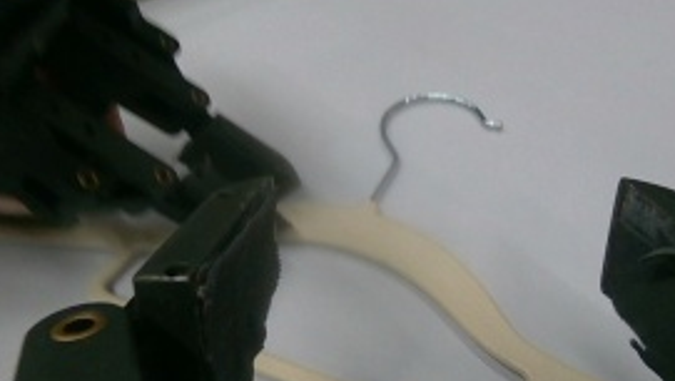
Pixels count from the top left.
Prompt: I'd like the distance from the camera to pixel (33, 85).
Response: 15.0 centimetres

Prompt: Roughly how far is pixel (429, 80) from pixel (18, 290) in the actual scene?
Response: 19.4 centimetres

Prompt: What's the distance from my viewpoint to pixel (429, 80)?
Response: 26.7 centimetres

Prompt: Between pixel (193, 163) and pixel (419, 11), which is further from where the shot was taken?
Response: Pixel (419, 11)

Prompt: Tell me the distance from the camera to pixel (362, 329).
Response: 17.3 centimetres

Prompt: Find which of pixel (36, 88) and pixel (18, 290) lies farther from the camera.
Response: Pixel (18, 290)

Prompt: Can you estimate how far pixel (419, 11) is from pixel (36, 88)?
Response: 22.8 centimetres

